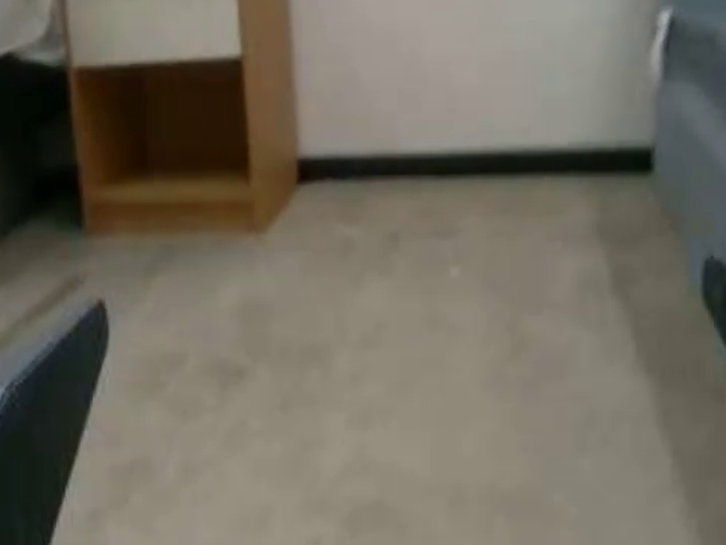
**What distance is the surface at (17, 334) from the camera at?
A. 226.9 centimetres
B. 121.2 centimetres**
B.

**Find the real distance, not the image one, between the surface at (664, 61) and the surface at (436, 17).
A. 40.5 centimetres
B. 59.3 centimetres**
B.

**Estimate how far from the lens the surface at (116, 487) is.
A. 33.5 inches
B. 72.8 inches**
A.

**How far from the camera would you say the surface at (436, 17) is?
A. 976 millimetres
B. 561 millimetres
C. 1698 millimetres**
C.

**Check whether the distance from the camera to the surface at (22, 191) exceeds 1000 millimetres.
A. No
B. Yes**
B.

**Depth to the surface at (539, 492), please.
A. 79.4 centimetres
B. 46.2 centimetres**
A.

